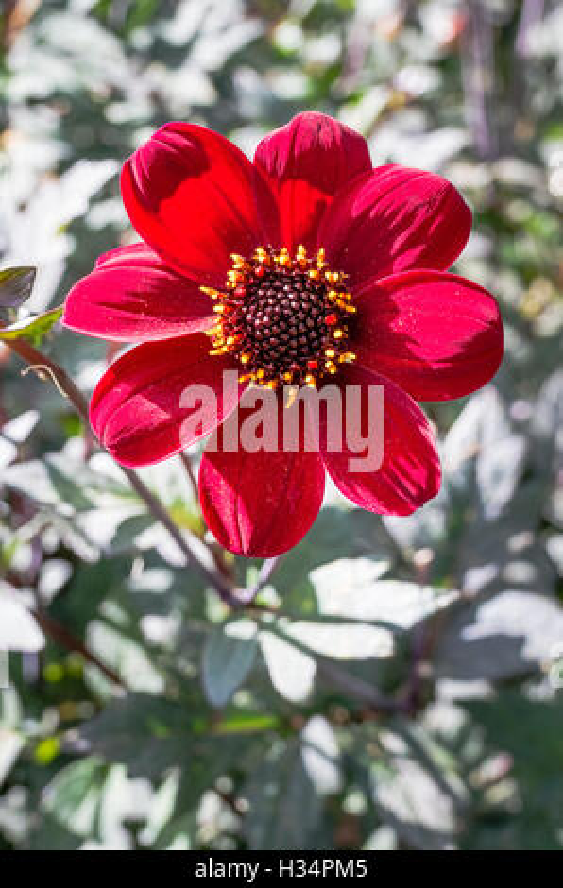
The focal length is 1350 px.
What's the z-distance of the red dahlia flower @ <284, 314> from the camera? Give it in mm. 249 millimetres or so.
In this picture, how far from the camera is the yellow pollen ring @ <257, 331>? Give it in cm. The camera is 24.5 centimetres from the yellow pollen ring @ <257, 331>.
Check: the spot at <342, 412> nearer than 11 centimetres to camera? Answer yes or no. no
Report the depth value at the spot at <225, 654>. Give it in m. Its depth is about 0.260 metres.
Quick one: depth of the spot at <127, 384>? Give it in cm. I'd say 23.3 centimetres.
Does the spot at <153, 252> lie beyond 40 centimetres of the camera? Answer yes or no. no
